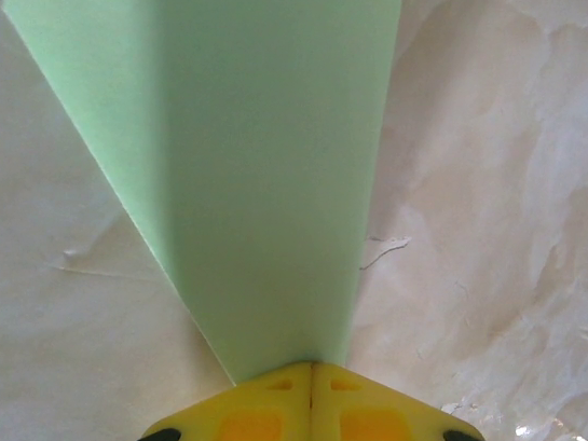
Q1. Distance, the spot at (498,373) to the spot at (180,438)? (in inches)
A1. Somewhere around 4.5 inches.

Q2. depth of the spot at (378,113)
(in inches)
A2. About 3.1 inches from the camera.

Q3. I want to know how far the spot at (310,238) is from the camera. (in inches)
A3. Roughly 3.1 inches from the viewpoint.

